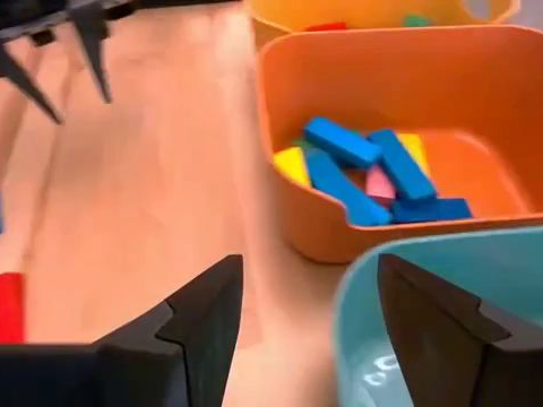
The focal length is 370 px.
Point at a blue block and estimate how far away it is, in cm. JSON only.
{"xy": [335, 139], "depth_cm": 35.3}
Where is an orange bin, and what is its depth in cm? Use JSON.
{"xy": [458, 85], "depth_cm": 36.8}
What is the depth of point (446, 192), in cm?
36.1
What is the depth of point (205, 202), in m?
0.36
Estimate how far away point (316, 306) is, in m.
0.29
